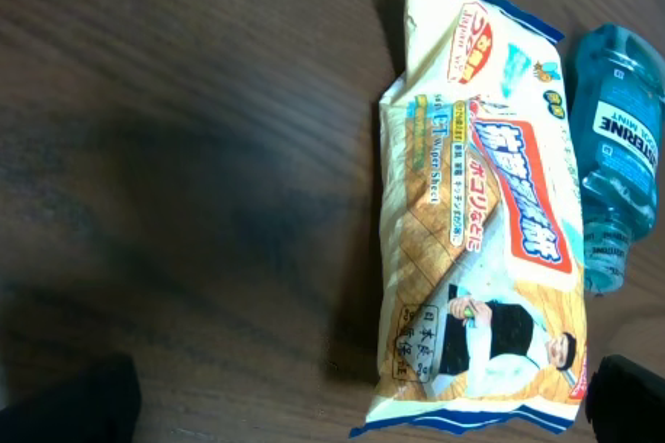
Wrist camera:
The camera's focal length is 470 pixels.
**Question:** Between the snack packet at x=481, y=353 and the bottle at x=623, y=89, which sits closer to the tool tip? Return JSON.
**Answer:** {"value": "snack packet"}

